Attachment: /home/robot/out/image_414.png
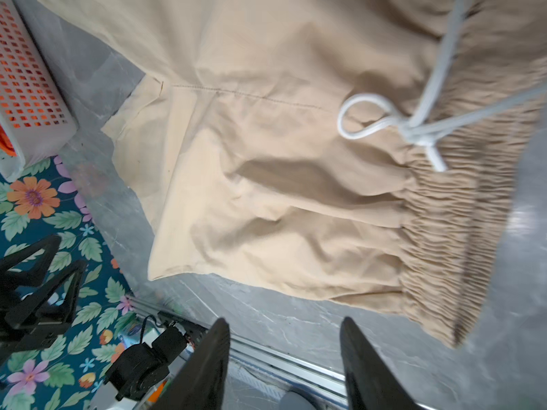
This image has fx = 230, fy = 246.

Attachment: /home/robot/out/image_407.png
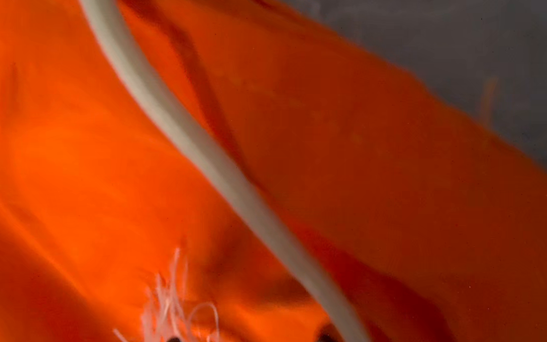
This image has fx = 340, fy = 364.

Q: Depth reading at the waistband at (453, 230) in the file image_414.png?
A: Approximately 6.1 inches.
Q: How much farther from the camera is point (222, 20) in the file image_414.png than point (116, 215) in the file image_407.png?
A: 4.5 inches.
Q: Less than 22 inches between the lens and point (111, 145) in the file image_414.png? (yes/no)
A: Yes.
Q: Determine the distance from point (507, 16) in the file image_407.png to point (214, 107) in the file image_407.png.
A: Approximately 2.2 inches.
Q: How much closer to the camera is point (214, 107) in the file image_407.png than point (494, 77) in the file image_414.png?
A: 2.1 inches.
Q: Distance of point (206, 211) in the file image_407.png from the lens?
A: Approximately 3.4 inches.
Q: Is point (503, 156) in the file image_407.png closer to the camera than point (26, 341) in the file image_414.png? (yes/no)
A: Yes.
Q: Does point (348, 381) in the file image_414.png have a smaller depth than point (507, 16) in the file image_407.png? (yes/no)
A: No.
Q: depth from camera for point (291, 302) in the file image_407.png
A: Approximately 3.4 inches.
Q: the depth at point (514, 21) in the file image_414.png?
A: Approximately 4.6 inches.
